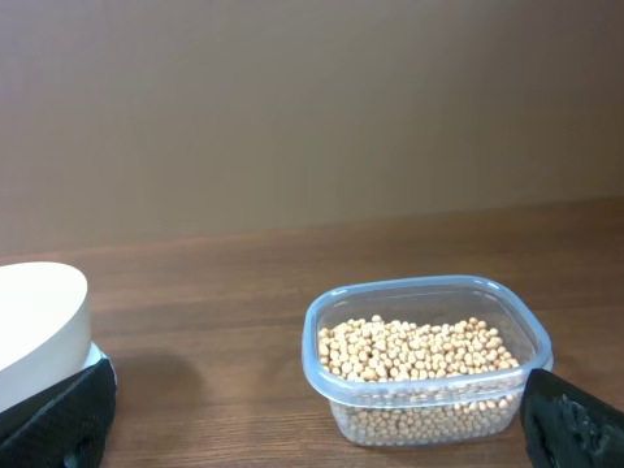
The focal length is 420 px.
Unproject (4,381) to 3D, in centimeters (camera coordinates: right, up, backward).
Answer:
(-17.9, -8.6, -24.6)

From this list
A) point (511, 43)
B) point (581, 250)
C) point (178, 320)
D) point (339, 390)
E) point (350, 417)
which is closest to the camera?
point (339, 390)

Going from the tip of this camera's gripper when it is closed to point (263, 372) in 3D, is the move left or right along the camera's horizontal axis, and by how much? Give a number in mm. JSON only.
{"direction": "left", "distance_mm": 44}

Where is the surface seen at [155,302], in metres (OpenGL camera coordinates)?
(-0.180, -0.078, -0.486)

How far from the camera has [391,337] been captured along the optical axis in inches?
12.44

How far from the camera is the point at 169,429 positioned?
12.66 inches

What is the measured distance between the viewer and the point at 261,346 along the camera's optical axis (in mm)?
399

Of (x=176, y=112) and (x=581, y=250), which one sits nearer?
(x=581, y=250)

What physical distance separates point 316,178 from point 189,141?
0.599 ft

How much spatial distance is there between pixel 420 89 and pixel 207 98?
0.923 feet

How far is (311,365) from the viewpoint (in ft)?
0.873

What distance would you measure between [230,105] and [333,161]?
0.517 ft

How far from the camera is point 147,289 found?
1.682 ft

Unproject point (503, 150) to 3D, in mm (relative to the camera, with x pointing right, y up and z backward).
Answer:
(273, 119, -593)

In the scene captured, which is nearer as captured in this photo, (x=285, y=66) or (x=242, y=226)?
(x=285, y=66)

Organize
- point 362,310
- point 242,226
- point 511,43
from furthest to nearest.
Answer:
point 242,226, point 511,43, point 362,310

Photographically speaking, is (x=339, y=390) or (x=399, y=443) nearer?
(x=339, y=390)

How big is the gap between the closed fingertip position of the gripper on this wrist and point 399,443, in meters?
0.219

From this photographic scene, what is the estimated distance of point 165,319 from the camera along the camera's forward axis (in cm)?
45.2

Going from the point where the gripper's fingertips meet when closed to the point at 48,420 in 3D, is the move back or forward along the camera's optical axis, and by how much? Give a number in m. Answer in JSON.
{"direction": "back", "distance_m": 0.022}

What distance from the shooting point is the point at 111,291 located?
0.518m

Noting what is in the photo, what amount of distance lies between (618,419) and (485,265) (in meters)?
0.448

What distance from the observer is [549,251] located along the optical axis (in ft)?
1.650

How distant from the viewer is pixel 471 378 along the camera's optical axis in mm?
242

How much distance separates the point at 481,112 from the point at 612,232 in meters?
0.229

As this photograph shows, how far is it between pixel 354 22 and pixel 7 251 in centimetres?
60.5

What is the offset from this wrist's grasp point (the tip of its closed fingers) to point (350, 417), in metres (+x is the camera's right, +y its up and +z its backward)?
(0.023, -0.083, -0.174)
